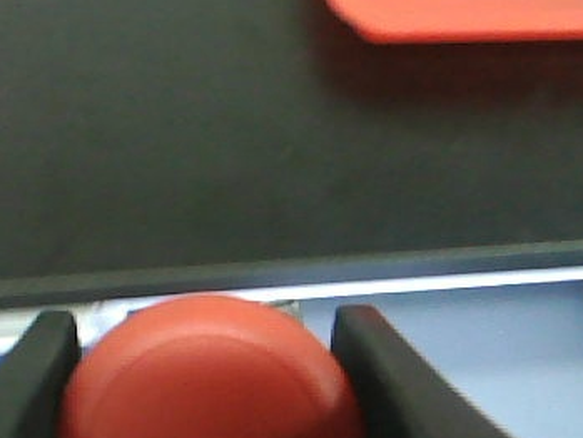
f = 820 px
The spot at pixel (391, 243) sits 40 centimeters from the camera.
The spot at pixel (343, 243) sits 39 centimeters from the camera.
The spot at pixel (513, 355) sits 127 centimeters from the camera.
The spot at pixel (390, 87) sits 45 centimeters from the camera.
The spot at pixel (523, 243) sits 40 centimeters from the camera.
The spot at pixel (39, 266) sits 37 centimeters from the camera.
